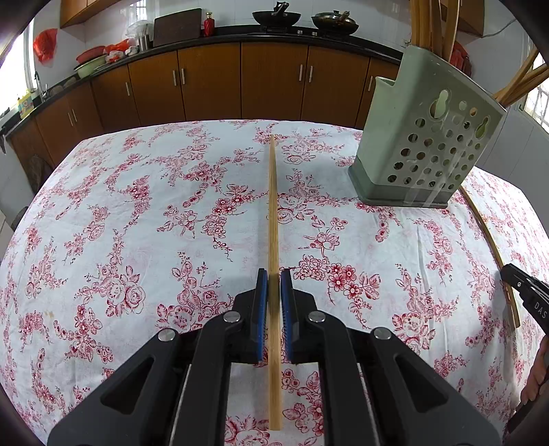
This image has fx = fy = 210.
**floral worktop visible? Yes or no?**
Yes

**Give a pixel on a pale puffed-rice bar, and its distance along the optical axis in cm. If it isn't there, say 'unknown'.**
unknown

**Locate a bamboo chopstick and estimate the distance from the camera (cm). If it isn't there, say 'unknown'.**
[273, 213], 15.4cm

